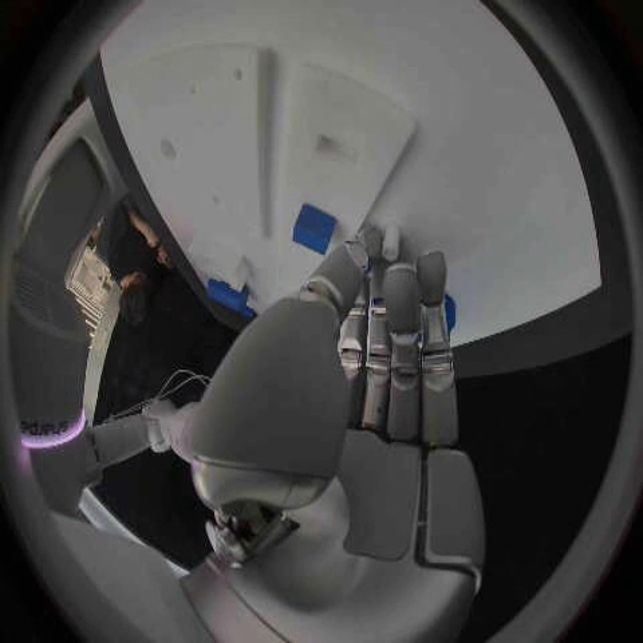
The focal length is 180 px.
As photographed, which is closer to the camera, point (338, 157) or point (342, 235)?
point (338, 157)

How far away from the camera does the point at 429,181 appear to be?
6.6 centimetres

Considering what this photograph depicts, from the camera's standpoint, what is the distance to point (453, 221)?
7.6cm

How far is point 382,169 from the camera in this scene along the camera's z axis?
6.8cm

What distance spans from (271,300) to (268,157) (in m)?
0.179

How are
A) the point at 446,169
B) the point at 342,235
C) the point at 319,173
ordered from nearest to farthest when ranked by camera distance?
the point at 446,169 < the point at 319,173 < the point at 342,235

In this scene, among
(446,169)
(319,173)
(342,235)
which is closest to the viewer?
(446,169)

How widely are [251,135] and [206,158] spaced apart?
4.2 centimetres

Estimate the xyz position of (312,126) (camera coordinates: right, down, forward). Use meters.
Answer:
(-0.005, -0.068, 0.061)

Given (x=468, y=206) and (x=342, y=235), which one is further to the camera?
(x=342, y=235)

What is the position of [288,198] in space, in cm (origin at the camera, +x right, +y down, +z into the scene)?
(-2.2, -5.9, 9.9)

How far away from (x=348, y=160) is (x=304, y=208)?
1.35 inches

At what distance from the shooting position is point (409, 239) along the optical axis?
0.097 metres

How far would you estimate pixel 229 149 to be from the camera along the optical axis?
7.6cm

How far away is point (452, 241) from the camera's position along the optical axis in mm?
85

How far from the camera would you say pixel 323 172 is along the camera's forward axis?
0.256 feet

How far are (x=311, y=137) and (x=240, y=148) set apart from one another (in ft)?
0.136

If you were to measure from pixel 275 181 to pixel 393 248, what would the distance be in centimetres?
7.6

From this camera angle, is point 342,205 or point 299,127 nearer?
point 299,127

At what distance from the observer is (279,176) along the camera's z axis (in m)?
0.089

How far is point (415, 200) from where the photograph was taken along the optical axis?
76 mm

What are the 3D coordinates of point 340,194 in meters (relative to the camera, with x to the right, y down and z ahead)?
(0.009, -0.053, 0.086)

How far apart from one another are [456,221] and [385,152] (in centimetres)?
4.8
